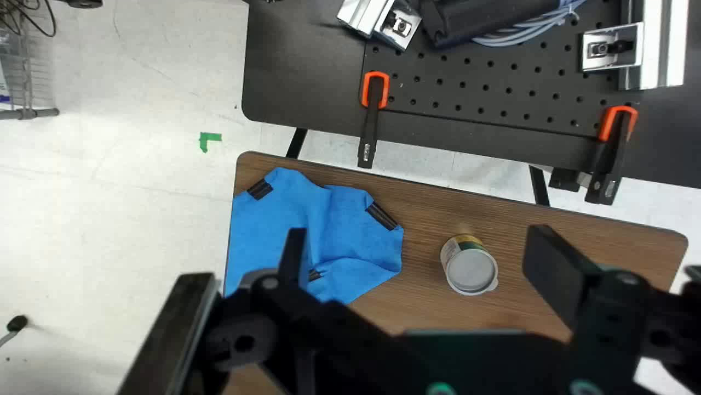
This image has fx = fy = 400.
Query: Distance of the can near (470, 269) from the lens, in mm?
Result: roughly 501 mm
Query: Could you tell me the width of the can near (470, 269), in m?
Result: roughly 0.063 m
